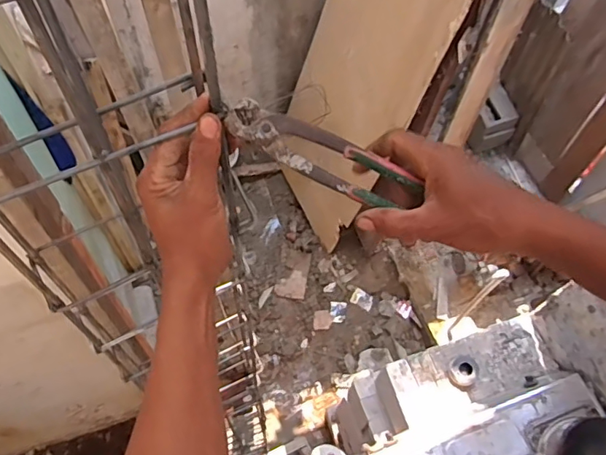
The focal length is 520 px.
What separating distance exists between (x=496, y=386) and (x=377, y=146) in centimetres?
143.5

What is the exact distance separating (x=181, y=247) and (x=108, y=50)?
19.59 inches

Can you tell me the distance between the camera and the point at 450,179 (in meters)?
0.411

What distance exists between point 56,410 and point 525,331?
175.4cm

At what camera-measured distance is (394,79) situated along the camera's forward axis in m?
2.101

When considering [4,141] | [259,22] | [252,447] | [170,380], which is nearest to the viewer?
[170,380]

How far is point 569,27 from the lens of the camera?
2529 mm

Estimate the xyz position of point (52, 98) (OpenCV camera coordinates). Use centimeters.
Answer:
(-81.9, -42.0, 167.7)

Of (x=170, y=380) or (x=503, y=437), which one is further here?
(x=503, y=437)

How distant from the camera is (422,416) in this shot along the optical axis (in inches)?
62.56

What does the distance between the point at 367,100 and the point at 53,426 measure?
1.939m

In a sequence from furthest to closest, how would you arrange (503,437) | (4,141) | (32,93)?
(32,93) → (503,437) → (4,141)

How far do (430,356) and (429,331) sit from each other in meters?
1.088

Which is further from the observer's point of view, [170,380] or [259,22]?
[259,22]

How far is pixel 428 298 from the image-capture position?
2.846 metres

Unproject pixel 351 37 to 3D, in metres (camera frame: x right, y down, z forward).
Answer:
(0.209, -0.825, 2.340)

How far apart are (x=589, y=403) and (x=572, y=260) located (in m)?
1.332

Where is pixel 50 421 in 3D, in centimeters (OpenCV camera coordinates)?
(-103.2, 79.3, 201.6)

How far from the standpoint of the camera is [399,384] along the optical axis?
64.76 inches

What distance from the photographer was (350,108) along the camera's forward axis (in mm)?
2506

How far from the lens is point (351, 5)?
227.7 cm

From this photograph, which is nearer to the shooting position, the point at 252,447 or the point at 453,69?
the point at 453,69

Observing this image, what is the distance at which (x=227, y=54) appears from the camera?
8.681 feet
